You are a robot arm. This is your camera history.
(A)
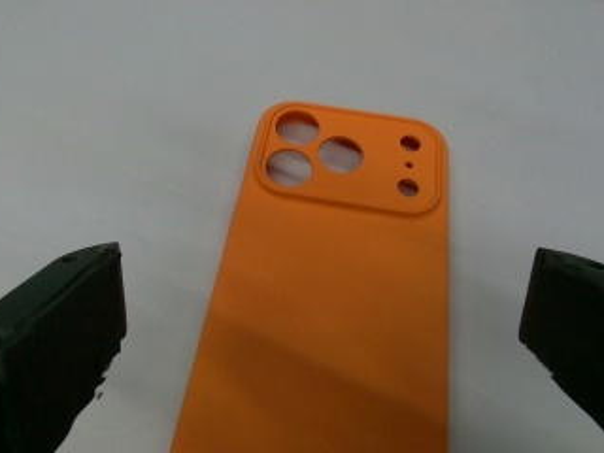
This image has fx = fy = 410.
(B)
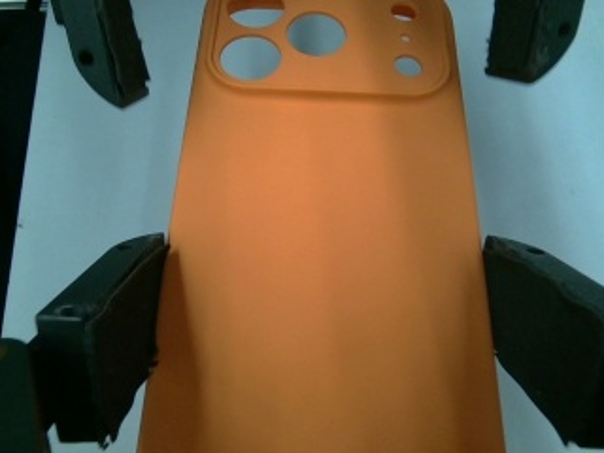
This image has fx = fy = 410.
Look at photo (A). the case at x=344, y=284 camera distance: 5.4 in
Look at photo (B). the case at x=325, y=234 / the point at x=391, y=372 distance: 1.2 in
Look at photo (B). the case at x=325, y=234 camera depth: 3.4 in
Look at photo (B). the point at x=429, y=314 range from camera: 3.2 in
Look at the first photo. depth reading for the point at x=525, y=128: 7.0 in
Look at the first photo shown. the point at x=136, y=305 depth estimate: 5.4 in
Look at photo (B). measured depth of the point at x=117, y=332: 2.5 in
